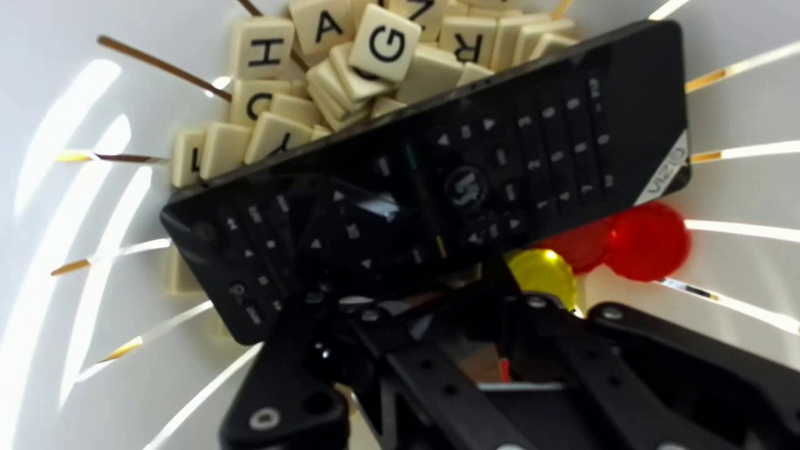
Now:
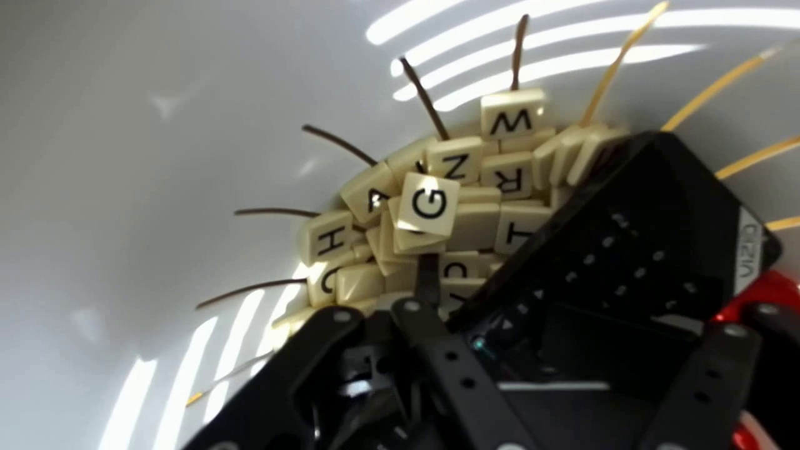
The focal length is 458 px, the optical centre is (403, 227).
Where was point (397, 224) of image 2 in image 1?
[349, 60]
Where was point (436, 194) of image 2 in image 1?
[396, 35]
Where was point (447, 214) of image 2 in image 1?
[404, 59]
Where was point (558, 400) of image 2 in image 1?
on the gripper
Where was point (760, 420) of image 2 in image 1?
on the gripper
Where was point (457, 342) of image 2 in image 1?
on the gripper
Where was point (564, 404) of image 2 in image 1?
on the gripper
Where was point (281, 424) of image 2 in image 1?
on the gripper
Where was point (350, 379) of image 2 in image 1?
on the gripper
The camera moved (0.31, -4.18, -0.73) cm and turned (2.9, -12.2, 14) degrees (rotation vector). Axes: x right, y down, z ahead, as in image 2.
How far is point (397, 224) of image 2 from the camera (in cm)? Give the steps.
Match in image 1: (349, 60)
Lens distortion: small
Corrected for the turn = (349, 60) rotated by (-2.9, 12.2, -14) degrees = (411, 93)
Parallax in y = 93 - 224 = -131 px
Pixels from centre = 93 - 227 = -134 px
Depth = (focal length * move down - pixels from centre * move ahead) / parallax = (458 * (-4.18) - (-134) * (-0.73)) / (-131) = (-1914.44 - 97.82) / (-131) = -2012.26 / (-131) = 15.4 cm
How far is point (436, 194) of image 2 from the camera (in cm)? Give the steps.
Match in image 1: (396, 35)
Lens distortion: small
Corrected for the turn = (396, 35) rotated by (-2.9, 12.2, -14) degrees = (449, 55)
Parallax in y = 55 - 194 = -139 px
Pixels from centre = 55 - 227 = -172 px
Depth = (focal length * move down - pixels from centre * move ahead) / parallax = (458 * (-4.18) - (-172) * (-0.73)) / (-139) = (-1914.44 - 125.56) / (-139) = -2040 / (-139) = 14.7 cm
